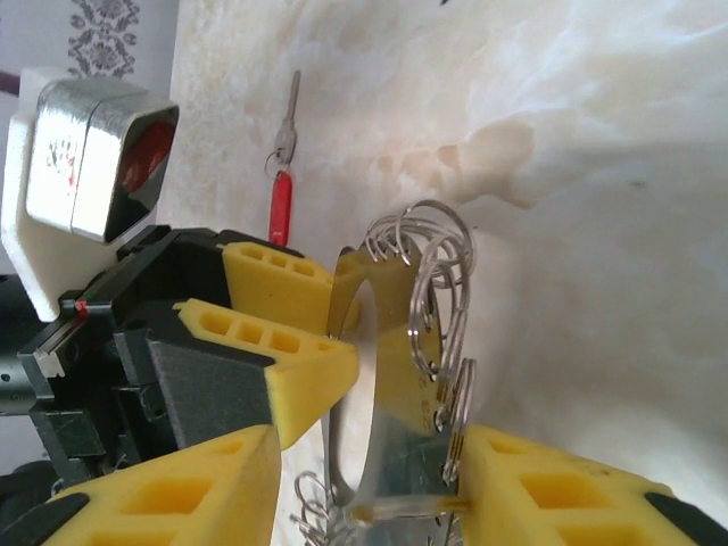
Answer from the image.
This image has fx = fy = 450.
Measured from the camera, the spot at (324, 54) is 23.7 cm away.
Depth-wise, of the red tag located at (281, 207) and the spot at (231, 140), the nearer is the red tag located at (281, 207).
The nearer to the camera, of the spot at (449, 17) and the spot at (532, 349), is the spot at (532, 349).
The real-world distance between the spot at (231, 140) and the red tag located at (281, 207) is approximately 12.3 cm.
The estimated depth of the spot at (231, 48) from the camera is 36.1 cm.
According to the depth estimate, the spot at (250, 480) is 7.3 cm from the camera.
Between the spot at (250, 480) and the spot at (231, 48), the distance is 37.3 cm.
